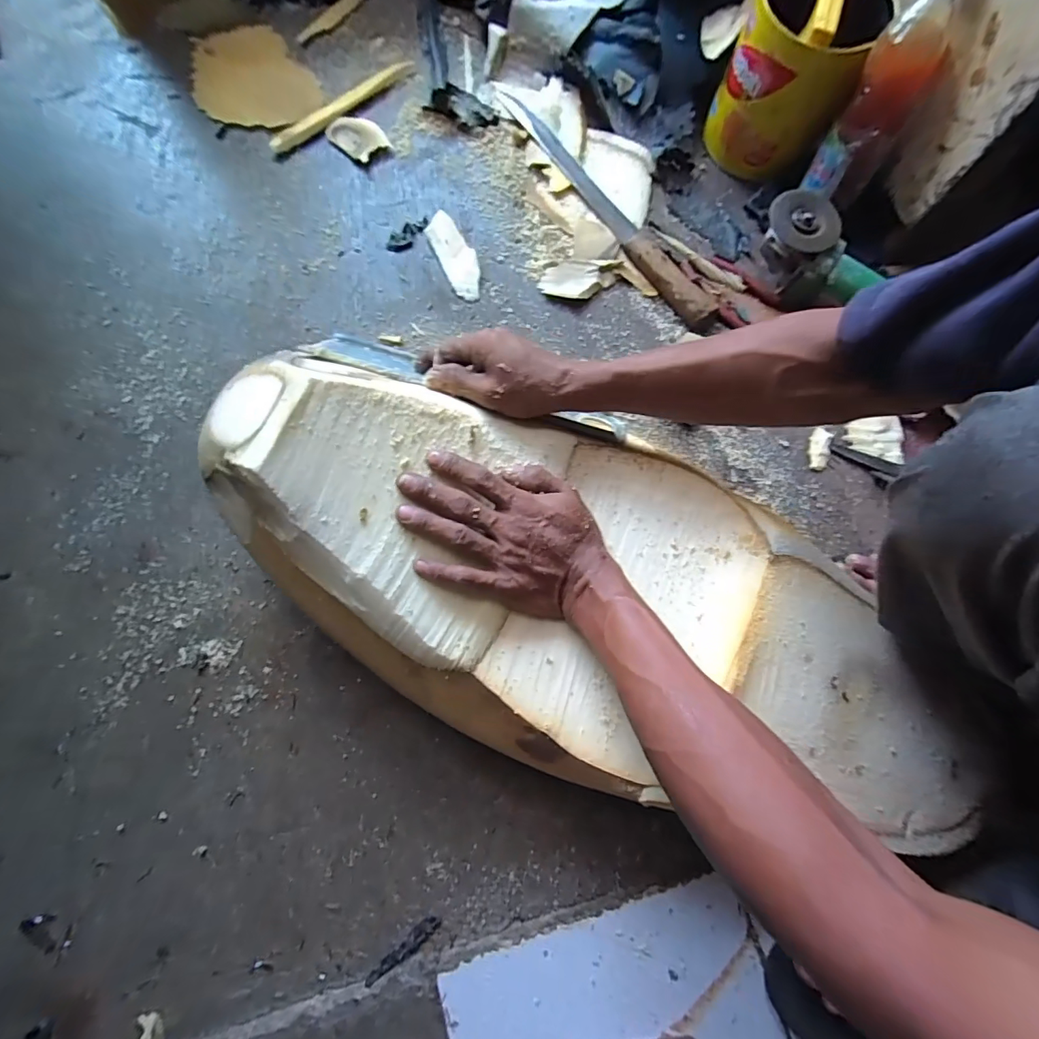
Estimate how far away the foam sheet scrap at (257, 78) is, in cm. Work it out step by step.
Edges: (192, 81), (320, 82)
True size: about 17.8 cm
Size in the image = sqrt((320 - 192)^2 + (82 - 81)^2) = 128 px
Focal length: about 470 px
Depth = focal length * true size / size in the image = 470 * 17.8 / 128 = 65.4 cm
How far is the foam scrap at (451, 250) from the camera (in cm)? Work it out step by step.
Edges: (434, 214), (478, 299)
True size: about 12.3 cm
Size in the image = sqrt((478 - 434)^2 + (299 - 214)^2) = 96 px
Depth = focal length * true size / size in the image = 470 * 12.3 / 96 = 60.2 cm
